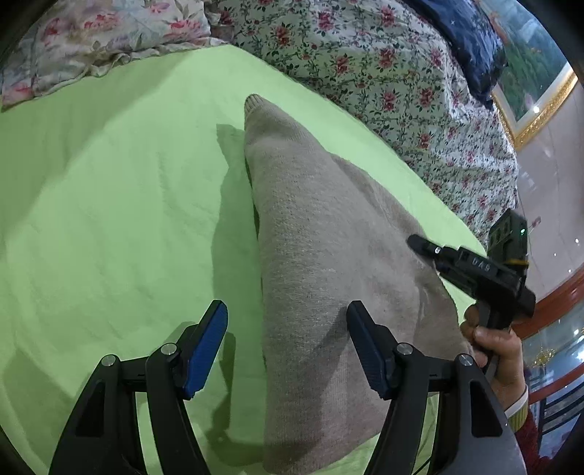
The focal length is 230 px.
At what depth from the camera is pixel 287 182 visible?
163mm

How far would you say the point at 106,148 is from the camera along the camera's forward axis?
0.145 metres

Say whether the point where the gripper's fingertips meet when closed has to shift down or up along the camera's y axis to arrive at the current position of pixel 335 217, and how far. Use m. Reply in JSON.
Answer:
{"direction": "up", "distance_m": 0.055}

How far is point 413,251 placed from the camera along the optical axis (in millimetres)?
231

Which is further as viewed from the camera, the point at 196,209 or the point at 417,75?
the point at 417,75

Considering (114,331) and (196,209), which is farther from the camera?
(196,209)

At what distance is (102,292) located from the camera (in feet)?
0.344

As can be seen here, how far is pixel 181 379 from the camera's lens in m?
0.061

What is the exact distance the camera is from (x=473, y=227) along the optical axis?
70.4cm

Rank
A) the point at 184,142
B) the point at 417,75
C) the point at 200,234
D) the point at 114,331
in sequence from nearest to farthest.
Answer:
the point at 114,331
the point at 200,234
the point at 184,142
the point at 417,75

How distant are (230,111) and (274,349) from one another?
0.922ft

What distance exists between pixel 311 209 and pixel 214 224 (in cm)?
7.9

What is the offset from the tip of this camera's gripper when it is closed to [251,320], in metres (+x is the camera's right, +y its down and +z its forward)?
(-0.026, 0.020, 0.026)

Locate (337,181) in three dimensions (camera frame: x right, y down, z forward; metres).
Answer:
(0.043, -0.055, 0.187)

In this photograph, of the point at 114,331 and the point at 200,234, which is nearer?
the point at 114,331

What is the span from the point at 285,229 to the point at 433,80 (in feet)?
1.771

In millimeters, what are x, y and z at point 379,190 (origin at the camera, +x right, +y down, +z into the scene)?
(110, -66, 252)

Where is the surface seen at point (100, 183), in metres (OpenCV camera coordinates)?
(-0.151, -0.050, 0.132)

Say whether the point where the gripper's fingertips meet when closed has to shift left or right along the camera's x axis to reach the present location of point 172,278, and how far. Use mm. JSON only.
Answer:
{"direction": "left", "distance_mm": 77}

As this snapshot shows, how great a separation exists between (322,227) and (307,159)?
0.220ft

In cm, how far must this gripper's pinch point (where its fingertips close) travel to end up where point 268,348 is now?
2.8

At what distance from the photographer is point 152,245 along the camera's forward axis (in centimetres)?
14.0

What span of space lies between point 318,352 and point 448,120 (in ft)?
2.057

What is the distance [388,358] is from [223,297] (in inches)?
4.62

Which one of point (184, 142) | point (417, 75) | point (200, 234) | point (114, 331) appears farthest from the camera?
point (417, 75)

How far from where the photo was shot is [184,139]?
0.653 ft

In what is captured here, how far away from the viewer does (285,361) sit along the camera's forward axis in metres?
0.111
